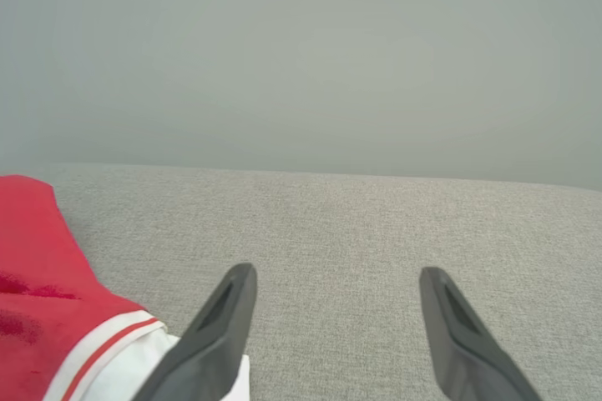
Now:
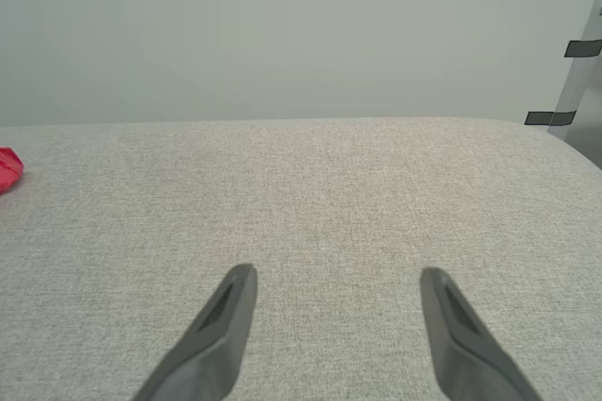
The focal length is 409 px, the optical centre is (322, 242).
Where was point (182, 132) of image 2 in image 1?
[304, 184]
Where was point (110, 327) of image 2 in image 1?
[269, 348]
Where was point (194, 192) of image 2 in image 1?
[323, 239]
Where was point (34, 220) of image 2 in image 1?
[198, 252]
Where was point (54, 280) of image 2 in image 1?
hidden
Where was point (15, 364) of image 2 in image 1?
hidden
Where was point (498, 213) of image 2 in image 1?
[599, 284]
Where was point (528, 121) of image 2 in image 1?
out of view
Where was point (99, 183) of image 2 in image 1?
[245, 225]
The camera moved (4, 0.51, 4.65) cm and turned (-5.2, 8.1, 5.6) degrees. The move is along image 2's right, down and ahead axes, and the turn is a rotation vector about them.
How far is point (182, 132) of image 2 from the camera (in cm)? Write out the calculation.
Match in image 1: (304, 184)
Lens distortion: small
Without the rotation = (304, 184) rotated by (5.2, -8.1, -5.6) degrees = (237, 149)
Parallax in x = 237 - 182 = 55 px
Pixels from centre = 237 - 322 = -85 px
Depth = (focal length × move right - pixels from centre × move ahead) / parallax = (409 × 4 - (-85) × 4.65) / 55 = (1636 - (-395.25)) / 55 = 2031.25 / 55 = 36.9 cm
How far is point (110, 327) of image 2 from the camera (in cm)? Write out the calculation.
Match in image 1: (269, 348)
Lens distortion: small
Without the rotation = (269, 348) rotated by (5.2, -8.1, -5.6) degrees = (219, 319)
Parallax in x = 219 - 110 = 109 px
Pixels from centre = 219 - 322 = -103 px
Depth = (focal length × move right - pixels from centre × move ahead) / parallax = (409 × 4 - (-103) × 4.65) / 109 = (1636 - (-478.95)) / 109 = 2114.95 / 109 = 19.4 cm
